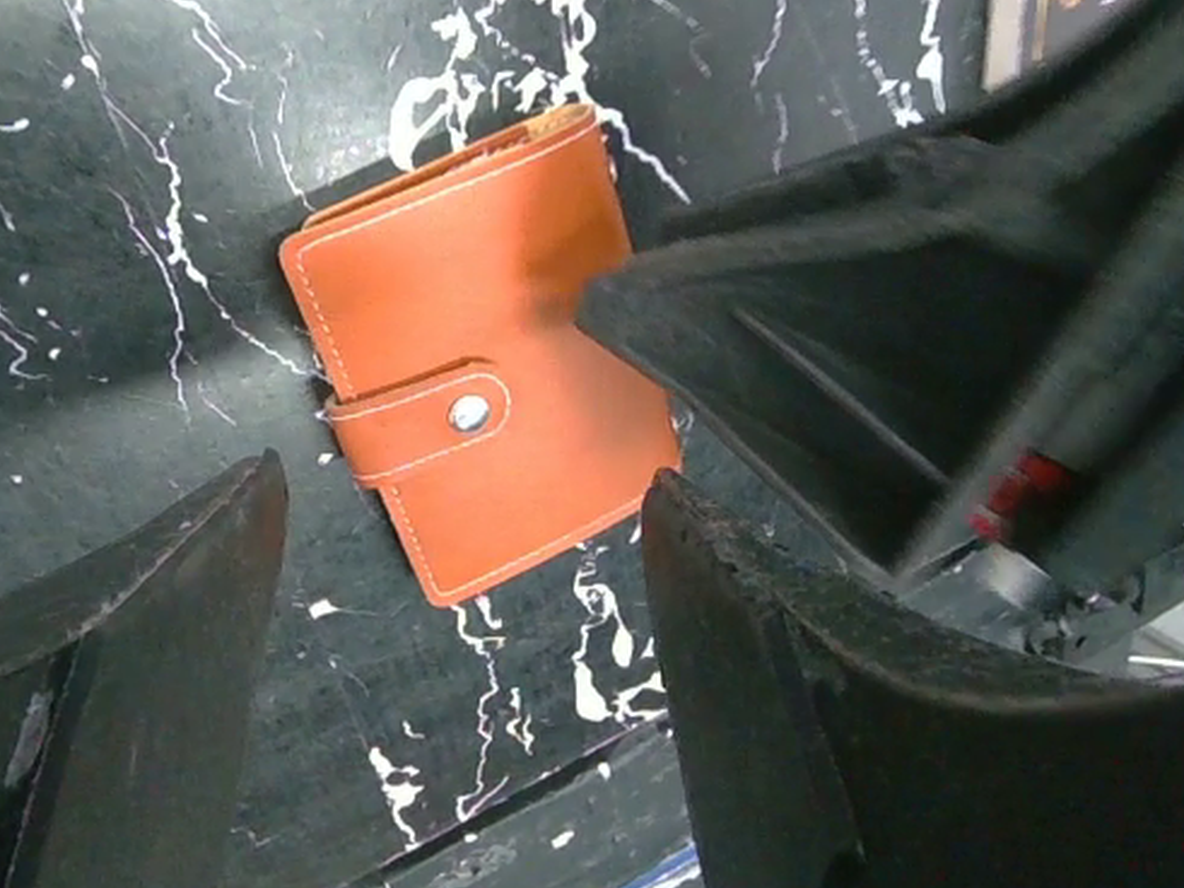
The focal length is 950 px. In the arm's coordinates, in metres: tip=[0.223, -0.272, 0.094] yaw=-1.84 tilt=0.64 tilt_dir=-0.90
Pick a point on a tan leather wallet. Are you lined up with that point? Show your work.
Tan leather wallet: at (505, 437)
Spot straight below the gripper: (338, 351)
Error right in the image ~ 0.038 m
Error up in the image ~ -0.026 m
Image right, in the arm's axes = (cos(yaw), sin(yaw)) = (cos(-1.84), sin(-1.84)) = (-0.266, -0.964)
Image up, in the arm's axes = (-sin(yaw), cos(yaw)) = (0.964, -0.266)
Move = error right * image right + error up * image up = 0.038 * (-0.266, -0.964) + (-0.026) * (0.964, -0.266) = (-0.035, -0.030) m
Target = tip + move = (0.223, -0.272) + (-0.035, -0.030) = (0.188, -0.302) m
Distance to move = sqrt((-0.035)**2 + (-0.030)**2) = 0.046 m
Lined up (within 0.02 m)? 0.046 >= 0.02, so no
